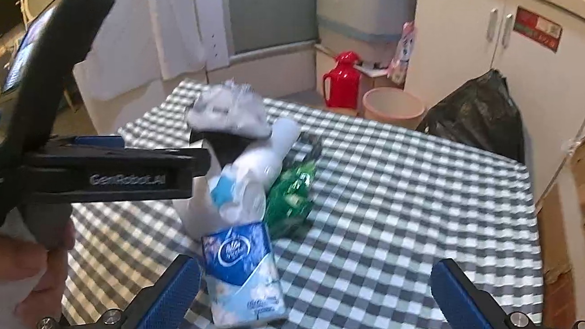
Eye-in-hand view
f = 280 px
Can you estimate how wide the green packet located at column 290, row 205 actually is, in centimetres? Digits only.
3.7

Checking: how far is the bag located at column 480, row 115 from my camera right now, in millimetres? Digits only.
656

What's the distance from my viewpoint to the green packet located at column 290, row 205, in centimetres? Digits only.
23.0

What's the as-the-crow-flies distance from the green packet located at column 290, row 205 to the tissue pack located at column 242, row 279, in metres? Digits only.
0.075

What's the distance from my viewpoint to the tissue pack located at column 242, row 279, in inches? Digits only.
7.1

